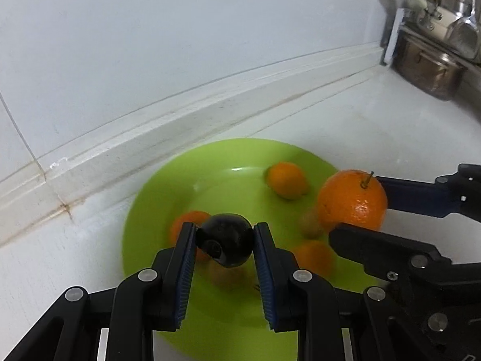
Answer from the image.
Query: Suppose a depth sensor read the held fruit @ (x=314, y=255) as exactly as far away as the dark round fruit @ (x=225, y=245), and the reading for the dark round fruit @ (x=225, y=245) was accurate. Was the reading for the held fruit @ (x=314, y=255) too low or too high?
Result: too low
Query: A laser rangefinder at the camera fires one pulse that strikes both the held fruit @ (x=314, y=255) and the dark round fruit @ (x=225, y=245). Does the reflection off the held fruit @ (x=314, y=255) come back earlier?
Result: no
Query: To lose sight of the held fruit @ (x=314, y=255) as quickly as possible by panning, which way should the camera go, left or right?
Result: left
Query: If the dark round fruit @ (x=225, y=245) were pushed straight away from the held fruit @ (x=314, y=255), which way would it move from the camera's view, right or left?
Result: left
